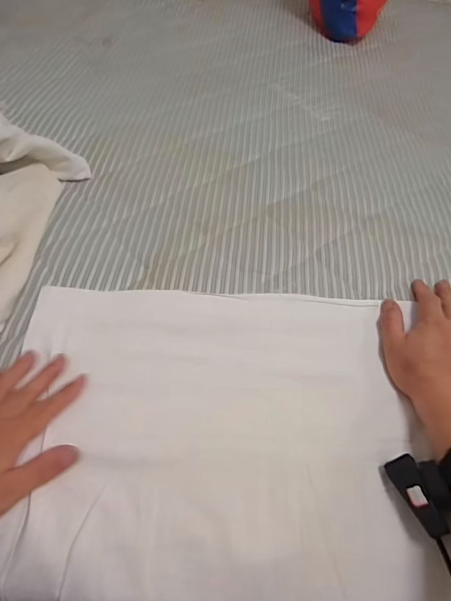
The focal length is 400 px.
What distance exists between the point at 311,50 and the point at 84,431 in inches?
40.14

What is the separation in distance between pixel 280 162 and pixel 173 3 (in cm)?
72.7

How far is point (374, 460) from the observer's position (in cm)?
44.2

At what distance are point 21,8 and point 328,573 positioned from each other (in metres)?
1.28

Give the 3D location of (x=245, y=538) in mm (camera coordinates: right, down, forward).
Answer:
(19, 217, 393)

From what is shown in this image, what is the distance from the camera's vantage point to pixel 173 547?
386mm

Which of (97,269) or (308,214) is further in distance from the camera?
(308,214)

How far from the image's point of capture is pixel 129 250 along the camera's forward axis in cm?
57.4

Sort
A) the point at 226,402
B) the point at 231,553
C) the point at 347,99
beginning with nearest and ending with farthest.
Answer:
the point at 231,553
the point at 226,402
the point at 347,99

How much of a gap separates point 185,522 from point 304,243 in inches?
15.11

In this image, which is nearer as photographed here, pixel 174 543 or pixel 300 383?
pixel 174 543

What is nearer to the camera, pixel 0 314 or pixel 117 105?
pixel 0 314

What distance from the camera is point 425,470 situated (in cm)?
41.2

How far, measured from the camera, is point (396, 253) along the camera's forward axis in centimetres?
59.1

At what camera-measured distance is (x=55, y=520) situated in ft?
1.26

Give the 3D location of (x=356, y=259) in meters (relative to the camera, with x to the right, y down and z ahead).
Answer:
(0.191, -0.063, 0.581)

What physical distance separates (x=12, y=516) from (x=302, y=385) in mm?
309

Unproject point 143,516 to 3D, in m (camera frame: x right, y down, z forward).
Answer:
(-0.077, 0.199, 0.397)

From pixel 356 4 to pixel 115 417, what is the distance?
109.8cm

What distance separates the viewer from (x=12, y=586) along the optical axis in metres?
0.36

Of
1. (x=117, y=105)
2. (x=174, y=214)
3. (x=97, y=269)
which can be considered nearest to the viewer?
(x=97, y=269)

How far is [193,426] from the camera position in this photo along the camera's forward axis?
43.8cm

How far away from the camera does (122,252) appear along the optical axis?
572 millimetres
